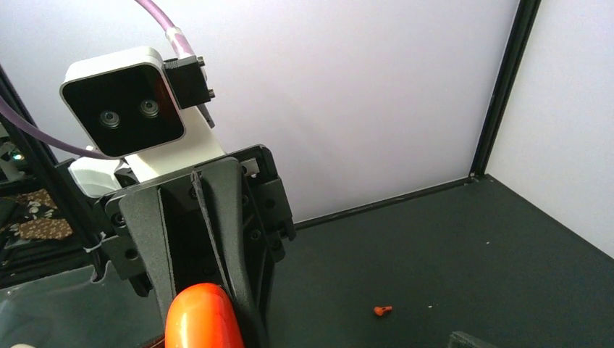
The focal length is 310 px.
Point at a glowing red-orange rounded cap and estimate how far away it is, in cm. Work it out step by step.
Pixel: (201, 319)
Opposite edges: (167, 315), (234, 315)
Size in pixels = 234 - 167 = 67 px
Real size ≈ 2.2 cm
Distance from the camera = focal length * real size / size in pixels = 310 * 2.2 / 67 = 10.2 cm
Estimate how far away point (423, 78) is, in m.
0.725
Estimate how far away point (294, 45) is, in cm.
59.4
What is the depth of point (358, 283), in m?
0.615
